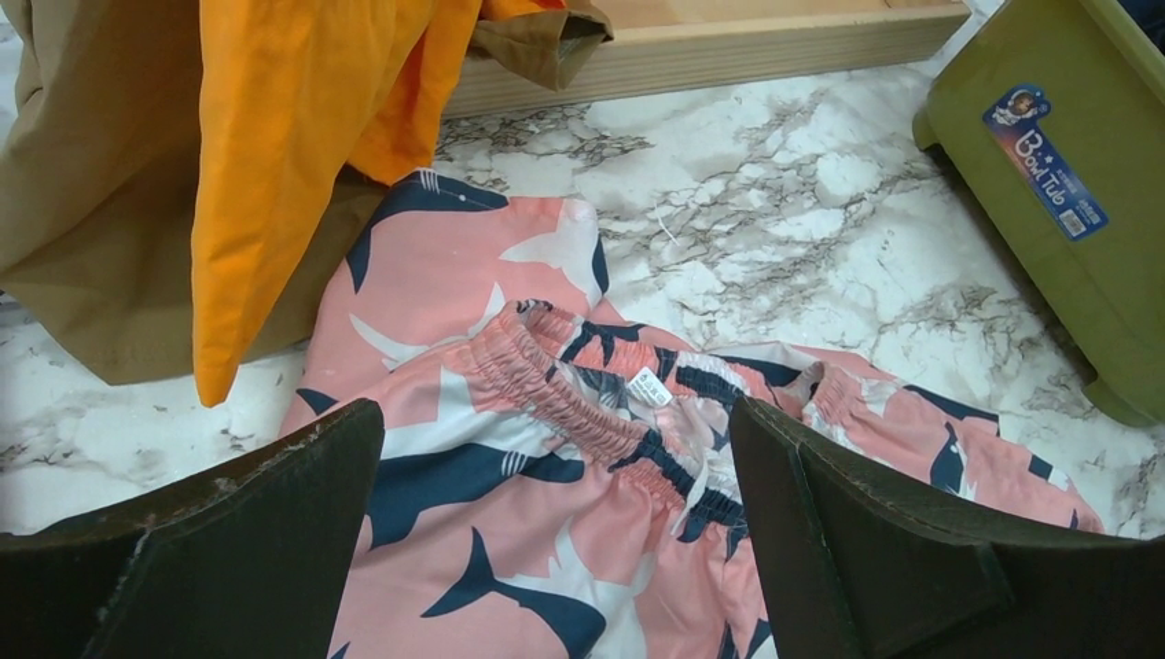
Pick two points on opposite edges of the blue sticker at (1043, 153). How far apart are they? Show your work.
Physical size ≈ 12.0 cm
Edge pixels: (1005, 95), (1096, 231)
Apparent size = √((1096 − 1005)² + (231 − 95)²) = 164 px
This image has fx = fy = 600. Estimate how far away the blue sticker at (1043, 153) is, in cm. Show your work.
Depth = focal length × physical size / apparent size = 600 × 12.0 / 164 = 43.9 cm
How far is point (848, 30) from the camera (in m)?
0.498
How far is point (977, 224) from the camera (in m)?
0.512
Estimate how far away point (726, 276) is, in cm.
42.0
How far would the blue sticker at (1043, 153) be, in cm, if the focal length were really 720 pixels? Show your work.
Depth = focal length × physical size / apparent size = 720 × 12.0 / 164 = 52.7 cm
